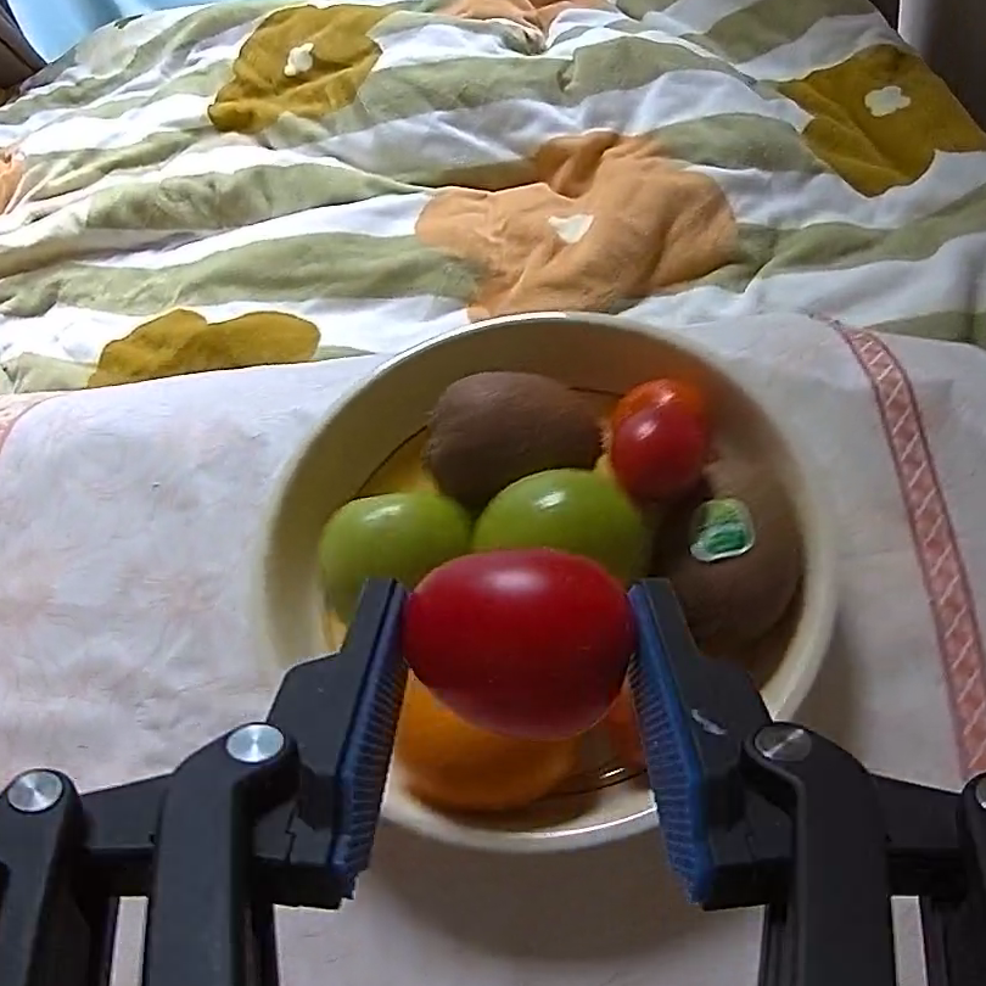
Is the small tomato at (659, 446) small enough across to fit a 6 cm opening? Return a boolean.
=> True
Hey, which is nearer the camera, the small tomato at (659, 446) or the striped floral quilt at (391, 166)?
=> The small tomato
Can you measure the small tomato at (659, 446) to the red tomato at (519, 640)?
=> 13.5 cm
